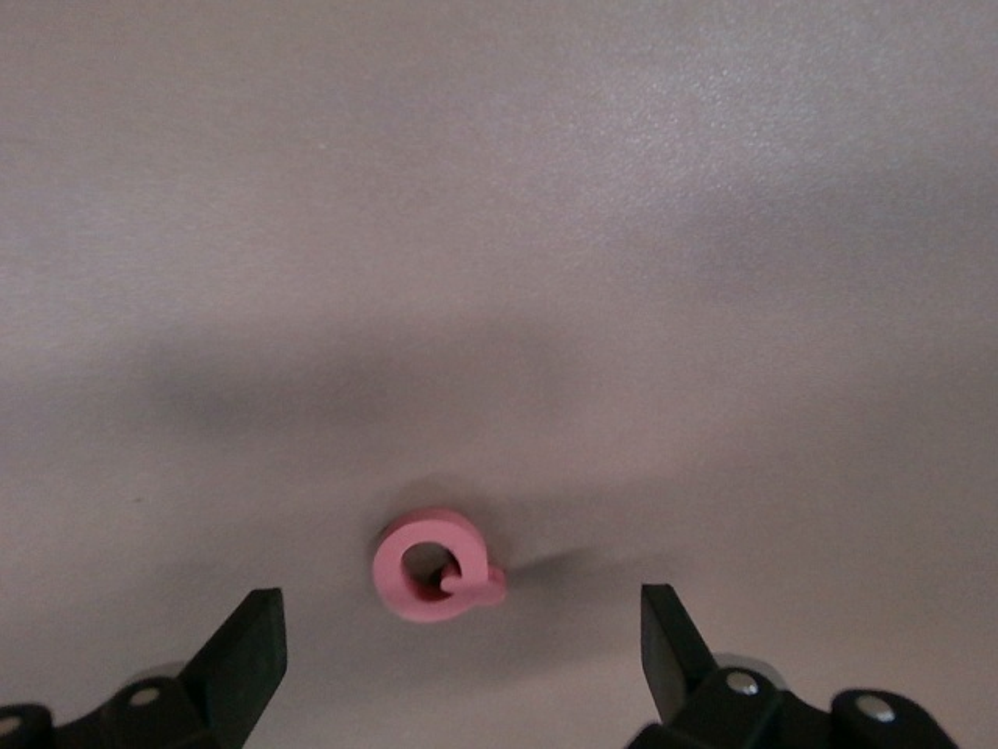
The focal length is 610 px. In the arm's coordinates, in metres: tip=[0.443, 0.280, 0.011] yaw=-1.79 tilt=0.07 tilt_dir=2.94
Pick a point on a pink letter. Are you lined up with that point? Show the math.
Pink letter: pixel (435, 567)
Spot straight below the gripper: (464, 581)
Offset right in the image ~ -0.008 m
Offset up in the image ~ 0.000 m
Image right, in the arm's axes = (cos(yaw), sin(yaw)) = (cos(-1.79), sin(-1.79)) = (-0.217, -0.976)
Image up, in the arm's axes = (-sin(yaw), cos(yaw)) = (0.976, -0.217)
Move = offset right * image right + offset up * image up = -0.008 * (-0.217, -0.976) + 0.000 * (0.976, -0.217) = (0.002, 0.008) m
New position = tip + move = (0.443, 0.280) + (0.002, 0.008) = (0.445, 0.288) m
Distance to move = sqrt(0.002**2 + 0.008**2) = 0.008 m
Lined up (within 0.02 m)? 0.008 < 0.02, so yes
